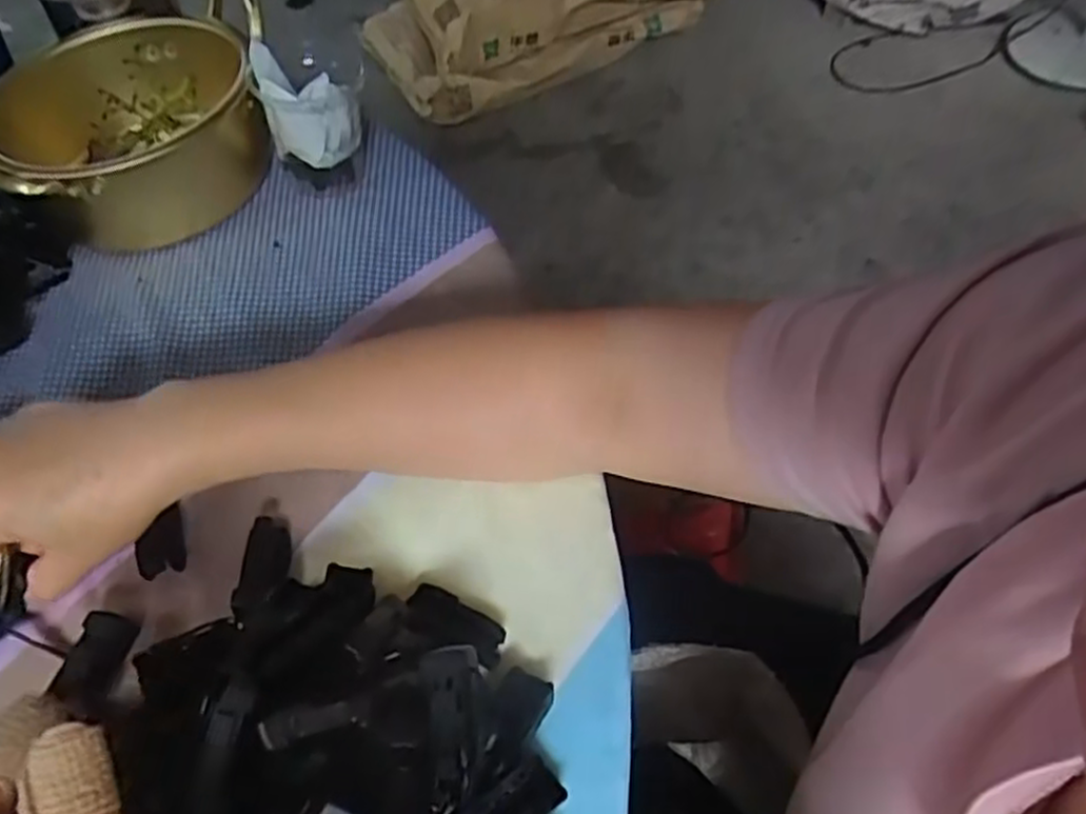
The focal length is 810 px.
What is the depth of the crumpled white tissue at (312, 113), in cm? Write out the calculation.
Opposite edges: (253, 41), (349, 159)
True size: about 9.2 cm
Size in pixels = sqrt((349 - 253)^2 + (159 - 41)^2) = 152 px
Distance = focal length * true size / size in pixels = 810 * 9.2 / 152 = 49.0 cm
